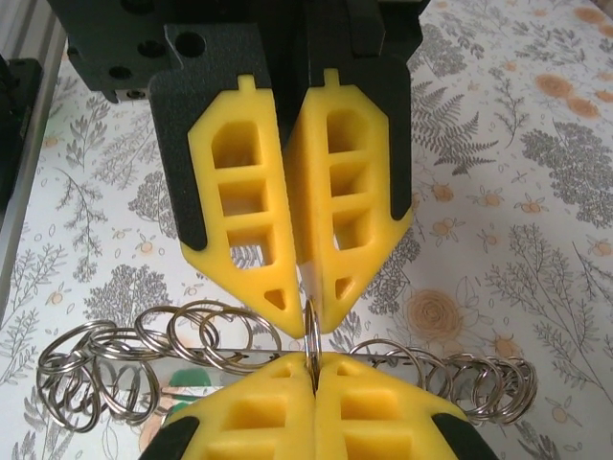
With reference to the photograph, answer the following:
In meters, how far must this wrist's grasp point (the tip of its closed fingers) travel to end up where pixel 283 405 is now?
0.025

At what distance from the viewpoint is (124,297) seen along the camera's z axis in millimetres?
278

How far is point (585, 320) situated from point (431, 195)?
0.150 metres

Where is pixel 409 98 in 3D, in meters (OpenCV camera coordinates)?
(0.024, -0.032, 0.091)

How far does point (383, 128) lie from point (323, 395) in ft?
0.200

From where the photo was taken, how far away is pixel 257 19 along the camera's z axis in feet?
0.285

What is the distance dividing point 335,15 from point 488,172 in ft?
1.024

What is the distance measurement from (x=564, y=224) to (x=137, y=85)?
13.70 inches

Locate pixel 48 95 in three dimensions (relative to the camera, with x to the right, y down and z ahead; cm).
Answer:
(-27.9, -14.4, 39.6)

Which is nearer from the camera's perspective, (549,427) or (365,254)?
(365,254)

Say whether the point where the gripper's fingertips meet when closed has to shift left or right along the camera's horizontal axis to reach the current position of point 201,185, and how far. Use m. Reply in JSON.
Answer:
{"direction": "left", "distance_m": 0.024}

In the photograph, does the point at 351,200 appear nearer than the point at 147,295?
Yes

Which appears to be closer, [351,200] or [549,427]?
[351,200]

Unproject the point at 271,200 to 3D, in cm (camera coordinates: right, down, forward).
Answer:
(-0.9, -0.7, 8.7)

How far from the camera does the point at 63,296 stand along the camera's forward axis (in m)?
0.277

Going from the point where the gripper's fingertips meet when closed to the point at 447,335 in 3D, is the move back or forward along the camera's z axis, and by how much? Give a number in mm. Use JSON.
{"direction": "forward", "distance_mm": 175}

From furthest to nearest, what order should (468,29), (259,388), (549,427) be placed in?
(468,29)
(549,427)
(259,388)

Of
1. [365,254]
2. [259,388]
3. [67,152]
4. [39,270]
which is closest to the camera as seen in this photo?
[259,388]

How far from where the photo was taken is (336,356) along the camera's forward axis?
0.284ft

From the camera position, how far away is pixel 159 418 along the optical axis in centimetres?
23.6

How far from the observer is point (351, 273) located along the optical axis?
0.311 ft

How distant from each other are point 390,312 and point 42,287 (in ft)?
0.864

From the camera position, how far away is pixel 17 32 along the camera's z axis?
17.86 inches

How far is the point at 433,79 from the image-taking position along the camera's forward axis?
0.423 m

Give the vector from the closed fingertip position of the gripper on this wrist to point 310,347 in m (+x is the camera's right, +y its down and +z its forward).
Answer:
(-0.001, -0.006, 0.001)

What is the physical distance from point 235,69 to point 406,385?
0.245ft

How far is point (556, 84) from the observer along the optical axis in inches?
16.69
